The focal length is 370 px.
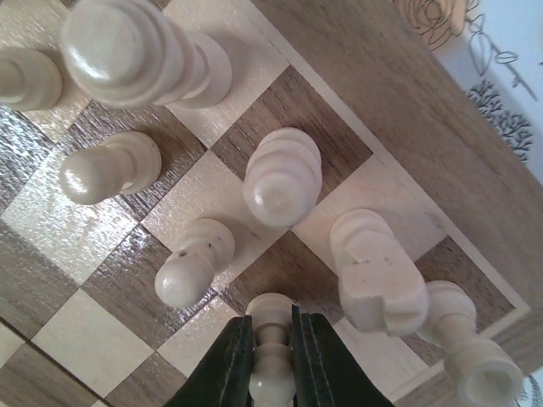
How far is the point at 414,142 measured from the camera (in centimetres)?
9.2

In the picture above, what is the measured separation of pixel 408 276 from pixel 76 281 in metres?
0.10

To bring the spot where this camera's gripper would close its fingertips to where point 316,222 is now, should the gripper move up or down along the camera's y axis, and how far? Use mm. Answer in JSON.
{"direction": "up", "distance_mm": 30}

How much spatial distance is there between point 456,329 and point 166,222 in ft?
0.26

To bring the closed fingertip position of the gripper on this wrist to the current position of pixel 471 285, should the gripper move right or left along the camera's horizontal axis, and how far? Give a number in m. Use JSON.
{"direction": "right", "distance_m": 0.054}

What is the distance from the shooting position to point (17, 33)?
0.09 metres

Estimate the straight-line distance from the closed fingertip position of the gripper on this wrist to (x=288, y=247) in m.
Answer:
0.02

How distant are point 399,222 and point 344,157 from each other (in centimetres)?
2.3

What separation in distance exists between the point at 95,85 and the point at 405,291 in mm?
59

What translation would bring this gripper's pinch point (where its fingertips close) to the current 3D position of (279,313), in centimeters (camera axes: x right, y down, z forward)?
(0.0, -0.5, 0.2)

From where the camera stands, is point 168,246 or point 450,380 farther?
point 168,246

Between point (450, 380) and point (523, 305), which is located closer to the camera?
point (450, 380)

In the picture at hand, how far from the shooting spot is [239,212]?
0.10m

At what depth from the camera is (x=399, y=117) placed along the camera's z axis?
91 mm

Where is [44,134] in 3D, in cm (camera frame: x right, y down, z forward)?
(-6.2, -1.9, 9.8)

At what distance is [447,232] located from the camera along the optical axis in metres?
0.10

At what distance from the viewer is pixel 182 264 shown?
79mm

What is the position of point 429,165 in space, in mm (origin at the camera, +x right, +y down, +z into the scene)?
(41, -10, 93)

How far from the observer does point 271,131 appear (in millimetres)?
94

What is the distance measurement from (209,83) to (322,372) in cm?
6.2

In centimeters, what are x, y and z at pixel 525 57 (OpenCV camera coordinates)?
(7.5, -4.3, 10.7)

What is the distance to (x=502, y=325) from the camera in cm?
10.4

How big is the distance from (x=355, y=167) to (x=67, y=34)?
0.07 metres

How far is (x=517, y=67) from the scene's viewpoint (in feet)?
0.35

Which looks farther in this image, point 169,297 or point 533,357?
point 533,357
